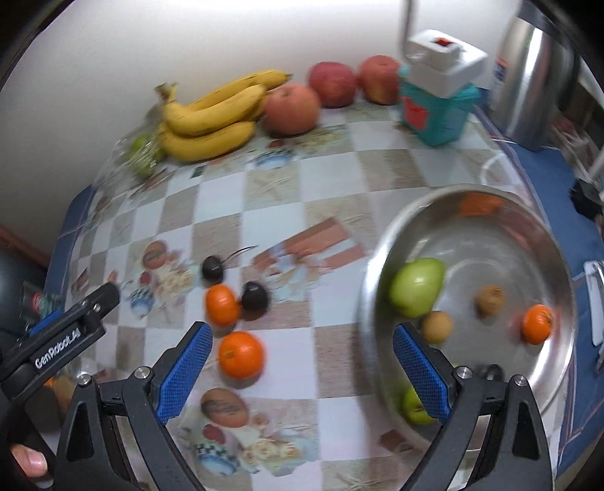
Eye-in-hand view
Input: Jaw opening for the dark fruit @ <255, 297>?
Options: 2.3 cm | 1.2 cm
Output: 2.3 cm
